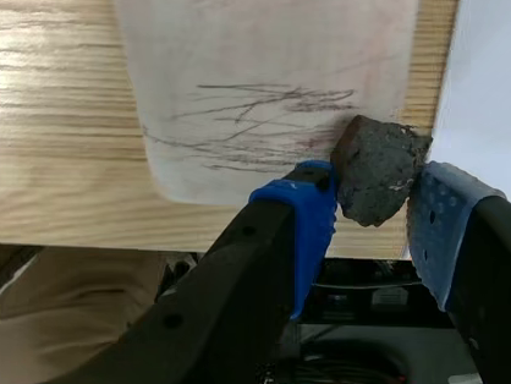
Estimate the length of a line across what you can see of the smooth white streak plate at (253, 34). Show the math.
Actual size ~ 6.0 cm
Edges: (124, 39), (412, 39)
Size in the image = 412 - 124 = 288 px
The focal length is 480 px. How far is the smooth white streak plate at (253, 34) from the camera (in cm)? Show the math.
Distance = focal length * actual size / size in the image = 480 * 6.0 / 288 = 10.0 cm
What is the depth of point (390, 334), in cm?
42.5
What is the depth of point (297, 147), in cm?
11.5
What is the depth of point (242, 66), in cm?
10.2
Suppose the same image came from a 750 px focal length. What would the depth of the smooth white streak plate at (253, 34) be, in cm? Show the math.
Distance = focal length * actual size / size in the image = 750 * 6.0 / 288 = 15.6 cm
